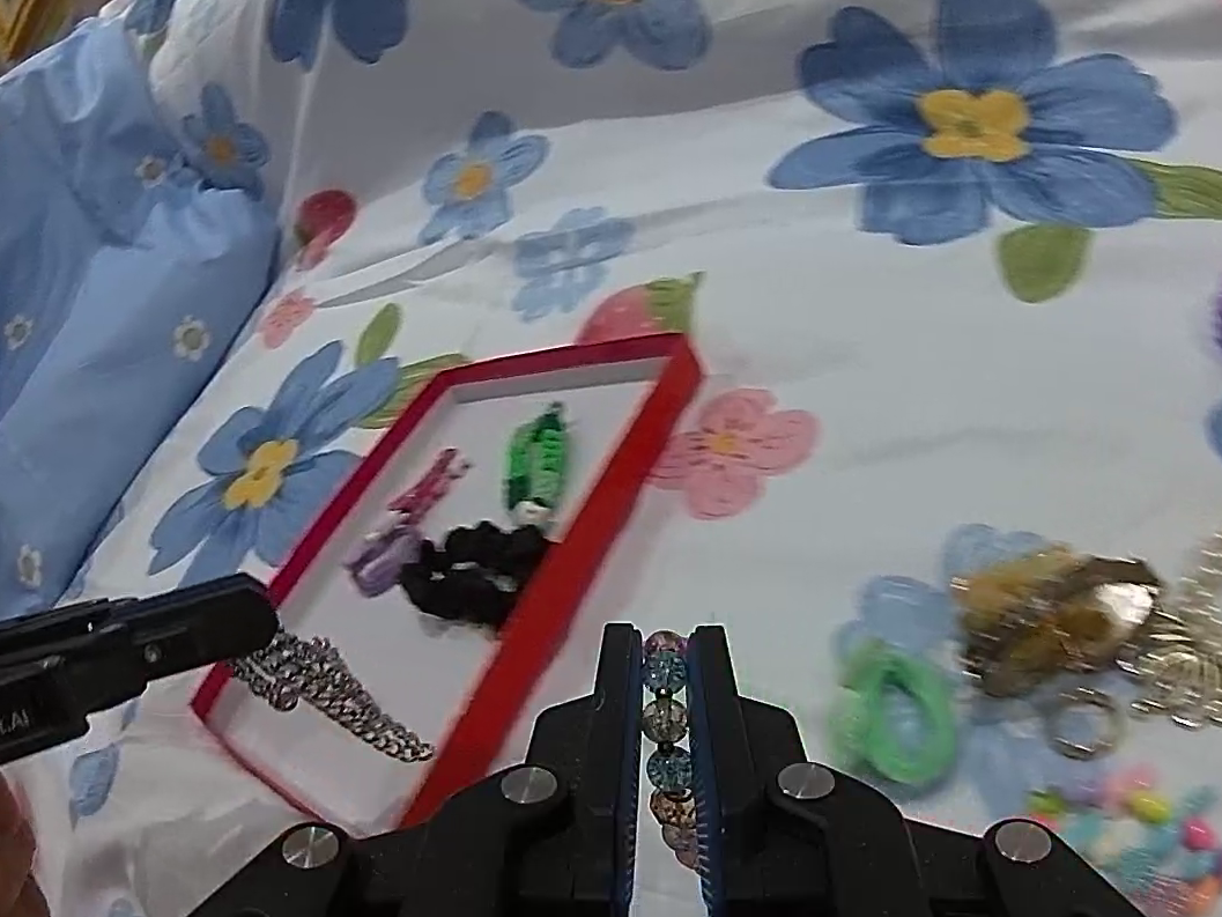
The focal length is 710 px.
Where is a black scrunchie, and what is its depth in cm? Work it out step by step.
Position in the image: (469, 577)
Edge pixels: (440, 618), (494, 525)
Span in the image = sqrt((494 - 440)**2 + (618 - 525)**2) = 108 px
Actual span ~ 5.1 cm
Distance from the camera = focal length * actual span / span in the image = 710 * 5.1 / 108 = 33.5 cm
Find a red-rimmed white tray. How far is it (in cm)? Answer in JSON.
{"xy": [386, 640], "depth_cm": 34.0}
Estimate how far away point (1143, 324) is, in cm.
26.8
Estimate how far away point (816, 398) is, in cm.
32.7
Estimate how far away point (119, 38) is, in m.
0.677
